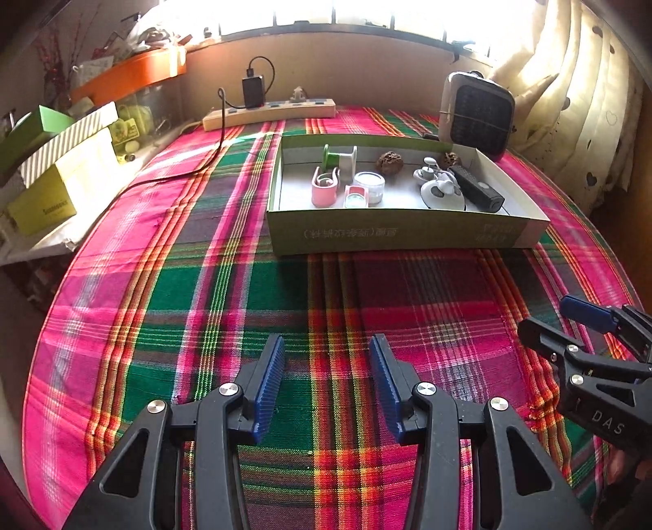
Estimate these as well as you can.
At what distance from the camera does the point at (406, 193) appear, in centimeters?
Depth: 22.4 cm.
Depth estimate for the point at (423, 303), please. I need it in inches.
Close to 5.8 in.
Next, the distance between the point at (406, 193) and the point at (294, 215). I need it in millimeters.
131 mm
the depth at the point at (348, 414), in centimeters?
10.7 cm from the camera.
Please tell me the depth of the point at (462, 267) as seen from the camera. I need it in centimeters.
It's 16.7 cm away.
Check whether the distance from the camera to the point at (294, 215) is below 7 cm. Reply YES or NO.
NO
